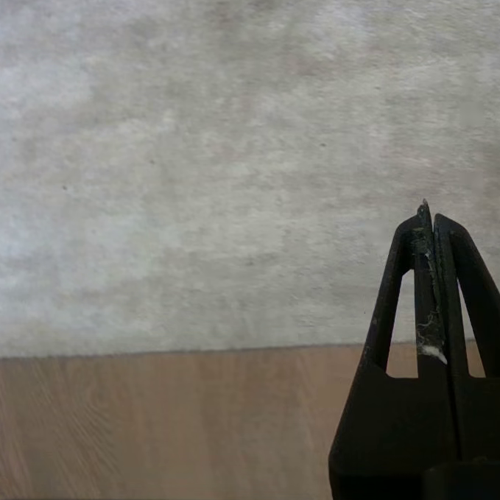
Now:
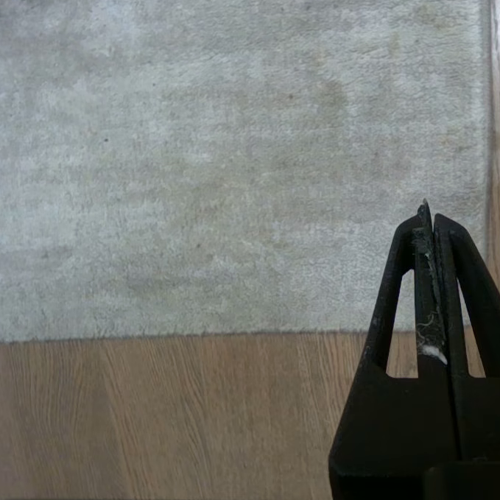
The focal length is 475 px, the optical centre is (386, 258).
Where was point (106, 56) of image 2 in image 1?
[330, 59]
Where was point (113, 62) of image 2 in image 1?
[336, 65]
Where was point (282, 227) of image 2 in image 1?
[499, 233]
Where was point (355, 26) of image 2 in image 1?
out of view
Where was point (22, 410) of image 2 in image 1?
[210, 418]
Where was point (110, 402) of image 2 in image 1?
[301, 410]
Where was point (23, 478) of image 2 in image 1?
[207, 486]
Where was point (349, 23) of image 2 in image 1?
out of view
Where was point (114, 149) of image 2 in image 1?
[331, 154]
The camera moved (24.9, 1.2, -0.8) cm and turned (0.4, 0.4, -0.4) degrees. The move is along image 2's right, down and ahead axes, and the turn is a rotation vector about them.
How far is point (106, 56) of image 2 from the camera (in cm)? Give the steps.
Same point in image 1: (330, 59)
Lens distortion: small
Corrected for the turn = (330, 59) rotated by (-0.4, -0.4, 0.4) degrees = (328, 62)
Shift in x = 328 - 106 = 222 px
Pixels from centre = 328 - 386 = -58 px
Depth = (focal length · move right - pixels from centre · move ahead) / shift = (475 · 24.9 - (-58) · (-0.8)) / 222 = (11827.5 - 46.4) / 222 = 11781.1 / 222 = 53.1 cm
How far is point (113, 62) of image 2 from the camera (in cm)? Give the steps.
Same point in image 1: (336, 65)
Lens distortion: small
Corrected for the turn = (336, 65) rotated by (-0.4, -0.4, 0.4) degrees = (334, 68)
Shift in x = 334 - 113 = 221 px
Pixels from centre = 334 - 386 = -52 px
Depth = (focal length · move right - pixels from centre · move ahead) / shift = (475 · 24.9 - (-52) · (-0.8)) / 221 = (11827.5 - 41.6) / 221 = 11785.9 / 221 = 53.3 cm
